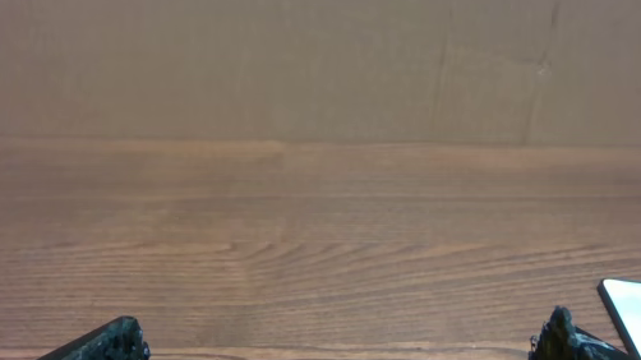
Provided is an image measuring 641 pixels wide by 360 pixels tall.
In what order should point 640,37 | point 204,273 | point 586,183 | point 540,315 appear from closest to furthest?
1. point 540,315
2. point 204,273
3. point 586,183
4. point 640,37

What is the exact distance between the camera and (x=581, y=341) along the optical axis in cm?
7.9

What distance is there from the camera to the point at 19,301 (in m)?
0.340

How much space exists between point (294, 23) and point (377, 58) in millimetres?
120

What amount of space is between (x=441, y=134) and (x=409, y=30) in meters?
0.161

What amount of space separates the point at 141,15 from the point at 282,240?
0.366 meters

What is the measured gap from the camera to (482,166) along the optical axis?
55.3 cm

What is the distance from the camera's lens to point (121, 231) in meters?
0.426

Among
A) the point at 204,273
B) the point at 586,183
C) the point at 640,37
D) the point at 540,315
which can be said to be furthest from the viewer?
the point at 640,37

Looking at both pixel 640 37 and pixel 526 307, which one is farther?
pixel 640 37

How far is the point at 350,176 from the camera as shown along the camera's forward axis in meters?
0.526

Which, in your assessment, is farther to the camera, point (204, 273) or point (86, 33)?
point (86, 33)

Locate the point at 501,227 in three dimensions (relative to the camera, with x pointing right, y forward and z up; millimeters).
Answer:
(191, 425, -51)

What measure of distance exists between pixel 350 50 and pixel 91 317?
433 millimetres

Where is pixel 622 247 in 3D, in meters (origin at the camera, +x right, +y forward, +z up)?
(0.306, 0.395, -0.068)

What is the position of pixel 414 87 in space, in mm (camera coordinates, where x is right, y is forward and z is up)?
(135, 591, 132)

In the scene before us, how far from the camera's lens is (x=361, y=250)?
39.4 centimetres

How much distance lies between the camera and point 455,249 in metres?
0.395

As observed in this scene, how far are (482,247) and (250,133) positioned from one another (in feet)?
1.226

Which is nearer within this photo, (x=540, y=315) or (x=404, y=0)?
(x=540, y=315)

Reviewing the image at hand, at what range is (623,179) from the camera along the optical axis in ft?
1.707

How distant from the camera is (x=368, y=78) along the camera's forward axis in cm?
58.8

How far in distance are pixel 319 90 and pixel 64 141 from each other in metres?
0.374
